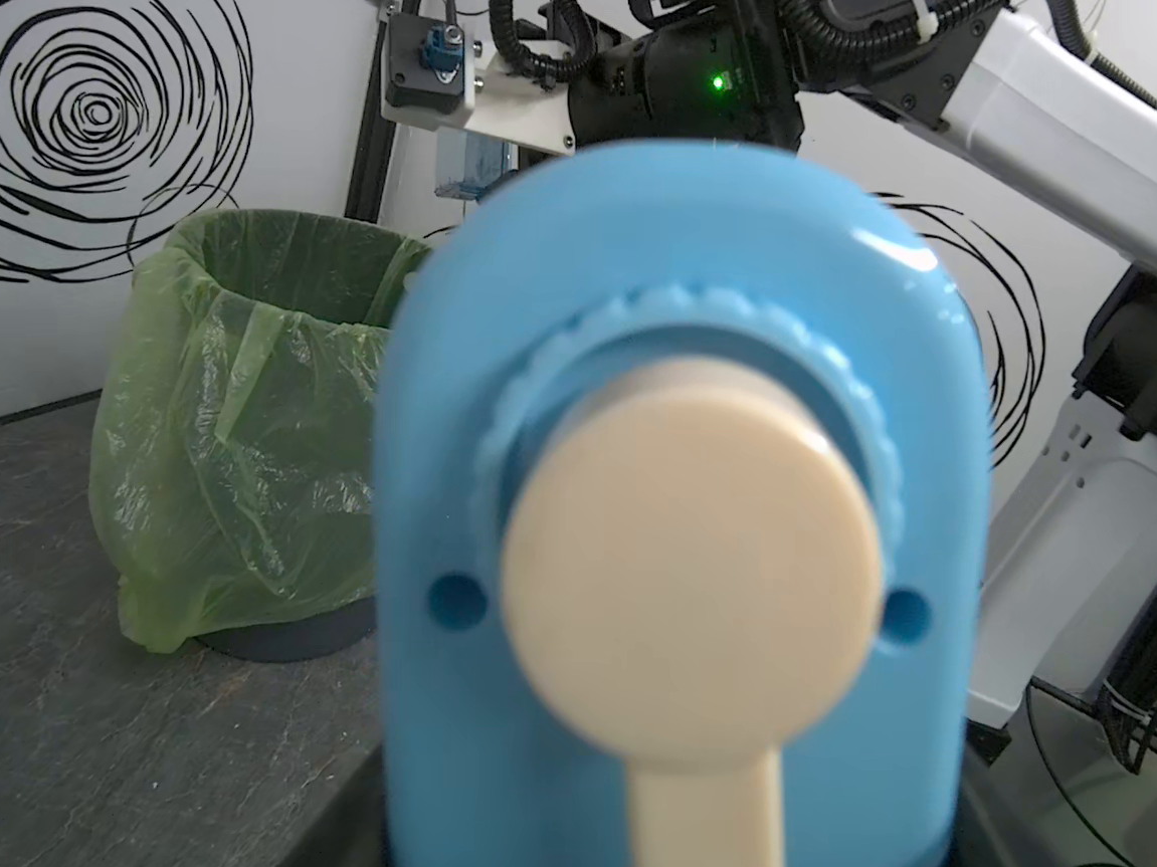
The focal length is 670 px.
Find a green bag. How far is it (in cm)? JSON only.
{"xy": [236, 402], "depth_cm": 34.2}
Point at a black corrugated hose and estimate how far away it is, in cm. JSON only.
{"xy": [886, 38], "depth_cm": 27.8}
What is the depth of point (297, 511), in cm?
35.8
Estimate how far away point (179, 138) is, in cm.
64.9
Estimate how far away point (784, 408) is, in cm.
5.1
